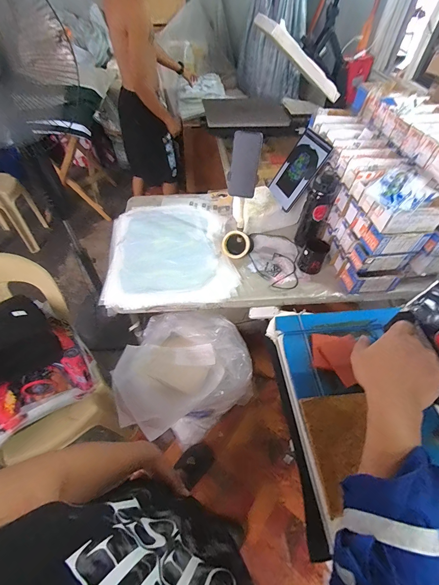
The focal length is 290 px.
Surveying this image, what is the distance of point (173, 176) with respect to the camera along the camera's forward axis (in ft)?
6.70

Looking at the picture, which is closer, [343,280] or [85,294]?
[343,280]

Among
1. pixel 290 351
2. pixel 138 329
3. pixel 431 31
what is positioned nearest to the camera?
pixel 290 351

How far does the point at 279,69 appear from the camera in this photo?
7.143 feet

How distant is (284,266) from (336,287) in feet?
0.62

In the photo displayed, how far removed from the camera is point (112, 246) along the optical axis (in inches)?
43.41

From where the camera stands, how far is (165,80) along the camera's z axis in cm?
238.8

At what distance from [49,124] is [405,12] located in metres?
2.02

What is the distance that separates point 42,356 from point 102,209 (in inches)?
78.44

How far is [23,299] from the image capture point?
104.8 centimetres

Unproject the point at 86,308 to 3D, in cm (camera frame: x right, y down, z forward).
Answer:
(-83.5, 10.0, 180.8)

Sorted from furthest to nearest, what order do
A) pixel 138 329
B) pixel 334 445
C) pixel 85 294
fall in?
pixel 85 294
pixel 138 329
pixel 334 445

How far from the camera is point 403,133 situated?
0.88m

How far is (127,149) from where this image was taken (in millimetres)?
2088

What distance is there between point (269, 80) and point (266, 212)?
1.77 metres

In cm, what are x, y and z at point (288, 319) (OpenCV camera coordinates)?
(15.6, 6.1, 64.7)

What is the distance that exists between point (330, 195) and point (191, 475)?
127.1 cm

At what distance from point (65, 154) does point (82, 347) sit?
159.3 centimetres

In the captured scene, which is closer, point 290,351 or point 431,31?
point 290,351

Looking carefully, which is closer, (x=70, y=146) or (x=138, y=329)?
(x=138, y=329)

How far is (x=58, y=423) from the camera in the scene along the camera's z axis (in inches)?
37.37

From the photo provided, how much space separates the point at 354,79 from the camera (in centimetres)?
166.3

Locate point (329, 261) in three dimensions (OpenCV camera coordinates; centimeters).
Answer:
(40.5, -11.4, 106.1)
